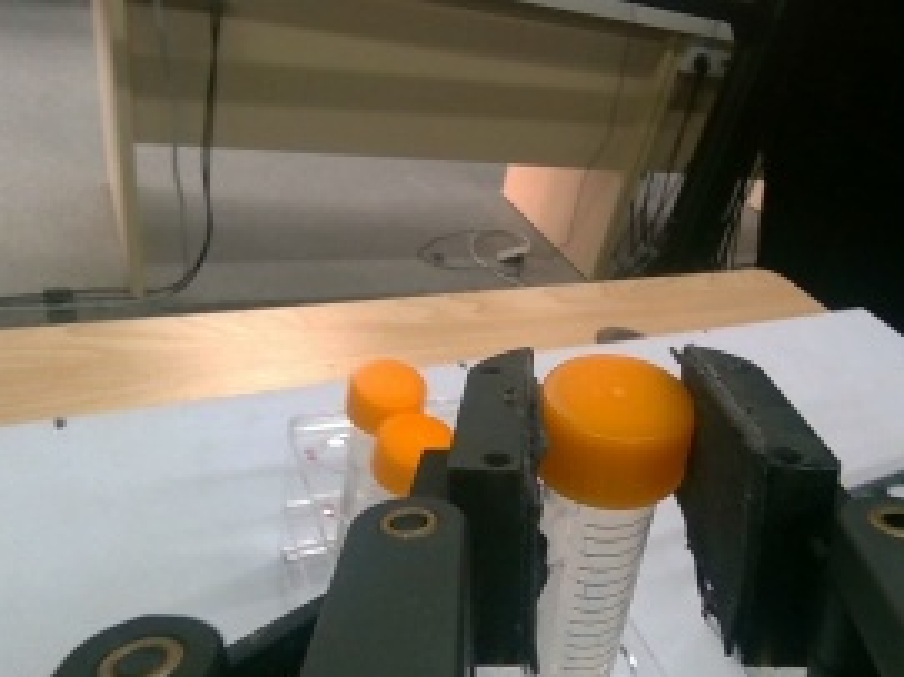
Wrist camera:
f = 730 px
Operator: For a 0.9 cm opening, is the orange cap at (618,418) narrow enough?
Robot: no
